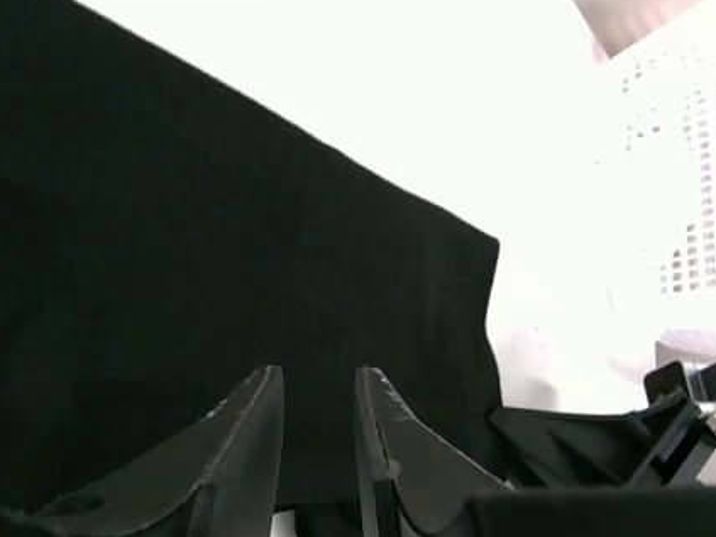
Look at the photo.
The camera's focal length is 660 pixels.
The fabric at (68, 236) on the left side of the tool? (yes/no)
yes
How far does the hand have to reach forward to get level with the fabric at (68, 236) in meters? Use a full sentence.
Counting only the direction the gripper points, the fabric at (68, 236) is ahead of the jaw tips by 0.059 m.
